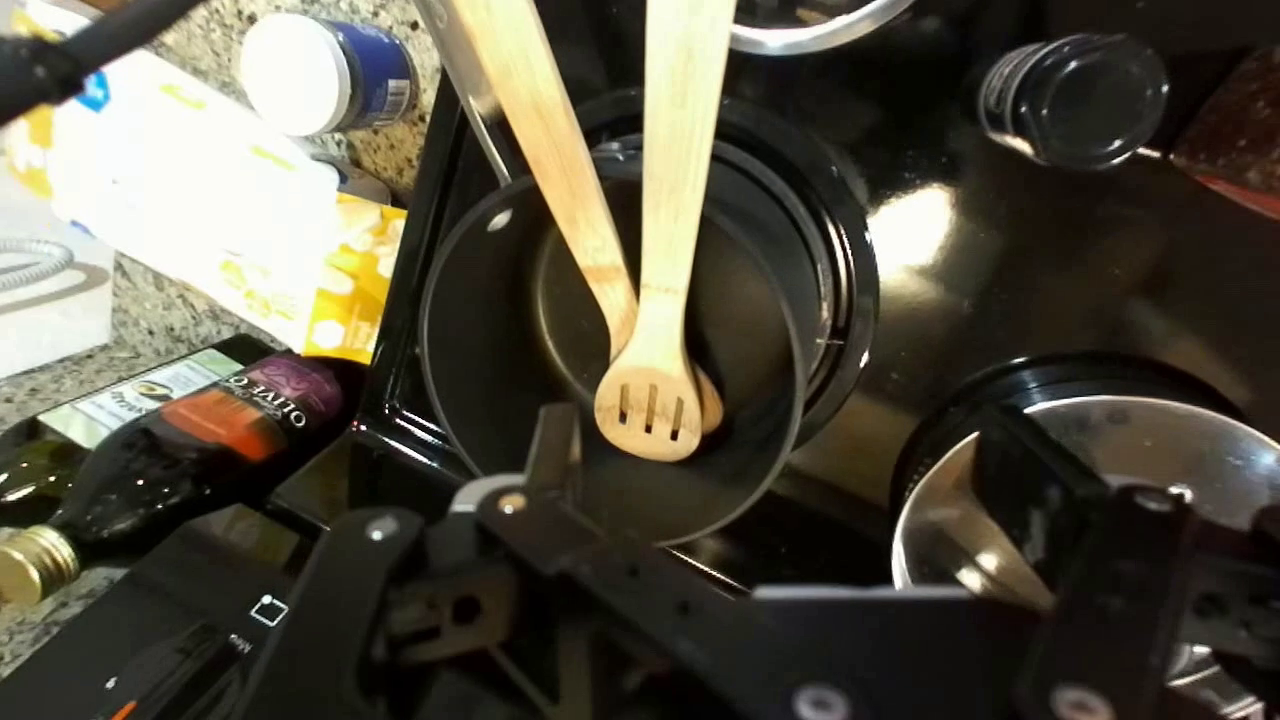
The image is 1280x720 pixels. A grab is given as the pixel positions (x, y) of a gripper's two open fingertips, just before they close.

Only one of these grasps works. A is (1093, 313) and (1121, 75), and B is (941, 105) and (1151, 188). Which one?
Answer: B

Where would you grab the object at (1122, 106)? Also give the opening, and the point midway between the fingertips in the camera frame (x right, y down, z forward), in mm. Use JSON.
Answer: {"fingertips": [[1034, 187], [1111, 5]], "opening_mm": 65, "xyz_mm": [157, -96, 271]}

